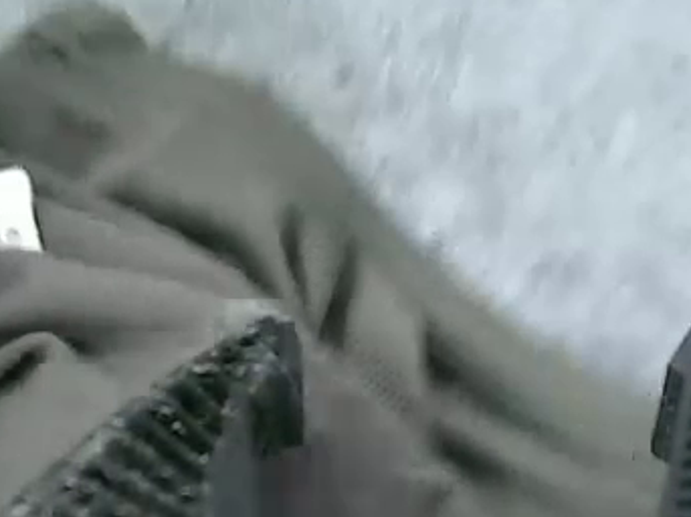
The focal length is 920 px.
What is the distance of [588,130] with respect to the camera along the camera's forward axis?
0.224 m

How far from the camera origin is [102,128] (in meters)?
0.186

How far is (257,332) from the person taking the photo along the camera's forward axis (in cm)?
13.1

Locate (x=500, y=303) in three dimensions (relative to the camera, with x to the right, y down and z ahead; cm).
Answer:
(3.5, 1.0, 20.5)

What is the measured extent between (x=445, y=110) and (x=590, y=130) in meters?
0.037

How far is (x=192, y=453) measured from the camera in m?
0.107

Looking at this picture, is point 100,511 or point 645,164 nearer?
point 100,511

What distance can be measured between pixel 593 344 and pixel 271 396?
10.2 centimetres

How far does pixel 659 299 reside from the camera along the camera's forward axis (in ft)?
0.688

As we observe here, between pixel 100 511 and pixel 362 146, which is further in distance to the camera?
pixel 362 146

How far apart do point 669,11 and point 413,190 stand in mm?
94

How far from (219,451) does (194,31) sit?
0.141m

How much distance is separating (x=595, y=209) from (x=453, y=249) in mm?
37

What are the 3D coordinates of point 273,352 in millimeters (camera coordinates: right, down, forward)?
(-10, 13, 129)

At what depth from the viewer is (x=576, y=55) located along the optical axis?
0.764 feet

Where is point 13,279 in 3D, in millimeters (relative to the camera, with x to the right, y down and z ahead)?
(-60, 4, 166)

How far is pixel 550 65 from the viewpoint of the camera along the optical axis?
0.754 feet

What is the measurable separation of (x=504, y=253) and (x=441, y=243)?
0.015 meters

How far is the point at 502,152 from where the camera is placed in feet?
0.715

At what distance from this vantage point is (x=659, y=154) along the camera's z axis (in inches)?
8.84
